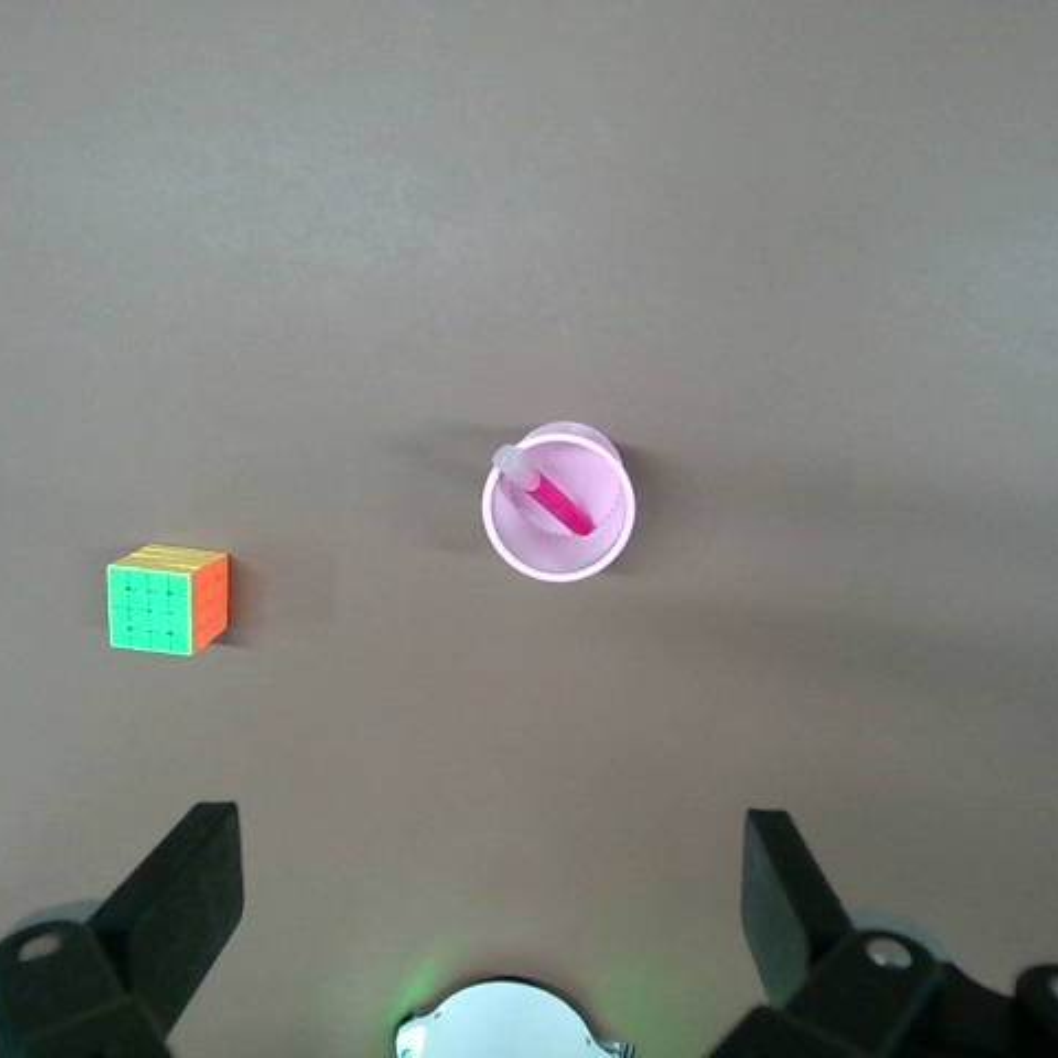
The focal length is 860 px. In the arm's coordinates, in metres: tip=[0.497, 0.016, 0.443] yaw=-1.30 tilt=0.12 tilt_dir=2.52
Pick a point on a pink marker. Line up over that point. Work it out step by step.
Pink marker: pixel (508, 461)
Spot straight below the gripper: (591, 525)
Error right in the picture: about -0.043 m
Error up in the picture: about 0.052 m
Picture right, in the arm's axes = (cos(yaw), sin(yaw)) = (cos(-1.30), sin(-1.30)) = (0.267, -0.964)
Picture up, in the arm's axes = (-sin(yaw), cos(yaw)) = (0.964, 0.267)
Move = error right * picture right + error up * picture up = -0.043 * (0.267, -0.964) + 0.052 * (0.964, 0.267) = (0.039, 0.055) m
Target = tip + move = (0.497, 0.016) + (0.039, 0.055) = (0.536, 0.071) m
Distance to move = sqrt(0.039^2 + 0.055^2) = 0.067 m
Lined up already (within 0.02 m)? 0.067 >= 0.02, so no
